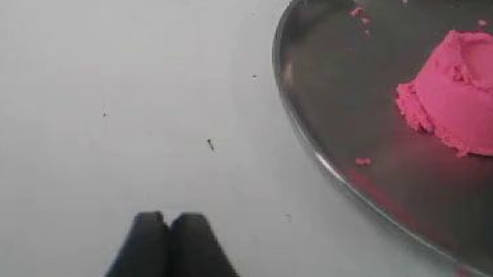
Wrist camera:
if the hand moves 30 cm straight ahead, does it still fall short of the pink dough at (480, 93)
No.
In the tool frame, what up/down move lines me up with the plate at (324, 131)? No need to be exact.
The up/down offset of the plate at (324, 131) from the tool axis, in the gripper's own frame, is 6 cm down.
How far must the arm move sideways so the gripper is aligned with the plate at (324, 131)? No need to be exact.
Probably 8 cm to the right.
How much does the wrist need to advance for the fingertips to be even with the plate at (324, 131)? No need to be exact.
Approx. 20 cm.
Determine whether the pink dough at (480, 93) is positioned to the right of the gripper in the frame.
Yes.
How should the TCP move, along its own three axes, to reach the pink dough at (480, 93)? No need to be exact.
Go 15 cm to the right, 4 cm down and 19 cm forward.
